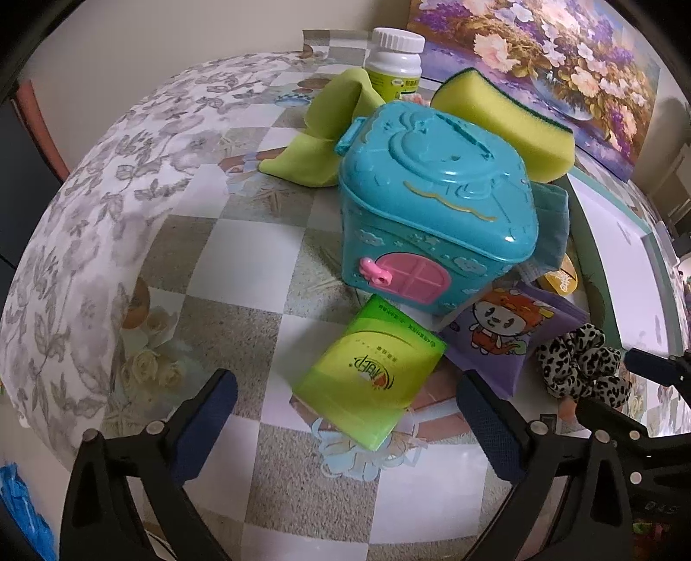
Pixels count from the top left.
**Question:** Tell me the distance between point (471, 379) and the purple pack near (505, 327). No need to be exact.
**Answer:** Going straight from point (471, 379) to the purple pack near (505, 327) covers 0.04 m.

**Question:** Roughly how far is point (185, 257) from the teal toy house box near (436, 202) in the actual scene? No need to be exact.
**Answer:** Going straight from point (185, 257) to the teal toy house box near (436, 202) covers 0.16 m.

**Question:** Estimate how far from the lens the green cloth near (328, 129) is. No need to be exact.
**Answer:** In camera coordinates, the green cloth near (328, 129) has a depth of 0.19 m.

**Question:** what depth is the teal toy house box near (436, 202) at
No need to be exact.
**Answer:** The teal toy house box near (436, 202) sits 0.08 m from the camera.

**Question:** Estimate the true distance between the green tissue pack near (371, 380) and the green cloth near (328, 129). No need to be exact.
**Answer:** A straight line from the green tissue pack near (371, 380) to the green cloth near (328, 129) would be 0.20 m long.

